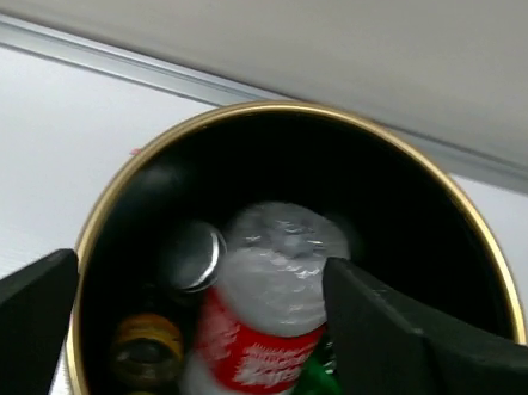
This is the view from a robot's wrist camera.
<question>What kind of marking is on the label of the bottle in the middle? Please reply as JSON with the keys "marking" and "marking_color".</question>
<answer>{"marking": "lettering", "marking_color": "white"}</answer>
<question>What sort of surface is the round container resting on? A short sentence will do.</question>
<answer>It is on a plain white surface.</answer>
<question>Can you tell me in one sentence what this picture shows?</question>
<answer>A view down into a round, dark container with a gold-coloured rim, holding a clear-topped bottle with a red label and a few other items, with dark gripper fingers at the edges of the photo.</answer>
<question>How far forward must the end effector still travel before its fingertips draw even with the bin located at (409, 209)? Answer in metres. Leave out the unit.</question>
<answer>0.097</answer>
